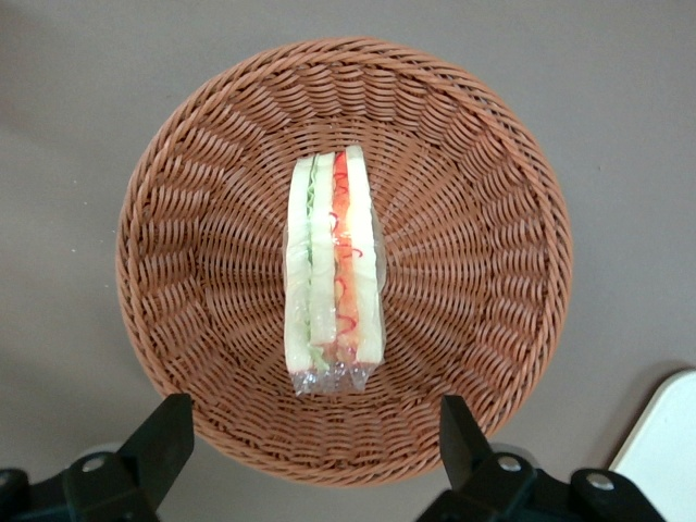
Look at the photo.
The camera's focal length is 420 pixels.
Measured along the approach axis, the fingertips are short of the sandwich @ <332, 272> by 0.063 m.
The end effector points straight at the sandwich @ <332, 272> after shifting 0.003 m to the right and 0.040 m up.
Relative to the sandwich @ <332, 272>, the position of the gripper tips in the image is lower.
